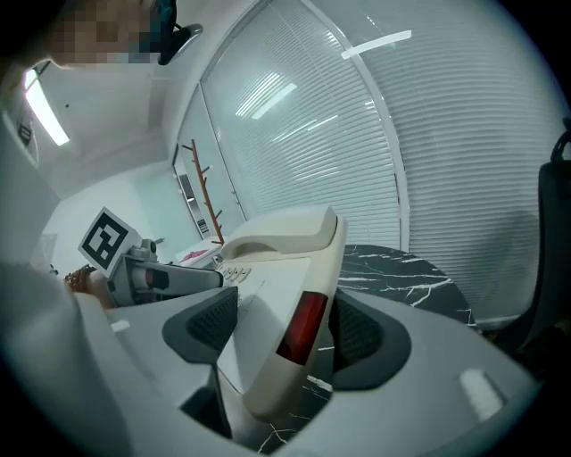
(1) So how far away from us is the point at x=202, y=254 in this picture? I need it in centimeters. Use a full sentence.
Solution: The range from the camera to the point at x=202, y=254 is 115.5 cm.
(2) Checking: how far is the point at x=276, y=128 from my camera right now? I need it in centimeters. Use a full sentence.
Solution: The distance between the lens and the point at x=276, y=128 is 63.2 cm.
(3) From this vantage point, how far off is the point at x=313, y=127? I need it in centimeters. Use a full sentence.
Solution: The point at x=313, y=127 sits 52.6 cm from the camera.
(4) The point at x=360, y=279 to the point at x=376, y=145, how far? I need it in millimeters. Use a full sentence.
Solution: Measured in 3D, the distance from the point at x=360, y=279 to the point at x=376, y=145 is 501 mm.
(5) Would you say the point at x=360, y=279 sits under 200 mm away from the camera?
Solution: No
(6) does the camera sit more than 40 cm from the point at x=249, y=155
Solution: Yes
